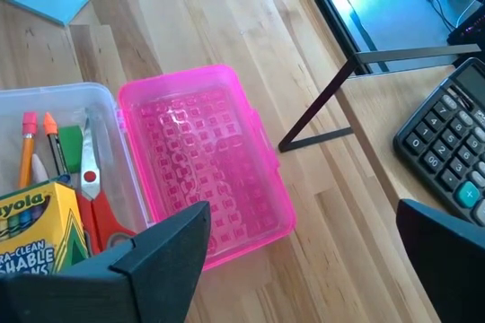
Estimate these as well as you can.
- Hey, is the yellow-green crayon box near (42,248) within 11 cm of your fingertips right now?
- no
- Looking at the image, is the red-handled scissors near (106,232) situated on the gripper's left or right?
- Left, judging by the image.
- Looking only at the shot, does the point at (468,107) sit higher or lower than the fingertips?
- In the shot, the point at (468,107) appears higher than the fingertips.
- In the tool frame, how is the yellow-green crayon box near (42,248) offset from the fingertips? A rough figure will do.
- You'd move 7 in left, 3 in down and 3 in forward.
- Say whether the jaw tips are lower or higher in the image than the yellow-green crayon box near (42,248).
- In the image, the jaw tips appear higher than the yellow-green crayon box near (42,248).
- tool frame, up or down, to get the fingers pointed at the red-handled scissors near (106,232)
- In the end effector's frame, the vertical direction toward the red-handled scissors near (106,232) is down.
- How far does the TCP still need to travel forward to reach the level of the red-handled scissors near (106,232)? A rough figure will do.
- The red-handled scissors near (106,232): 5 in.
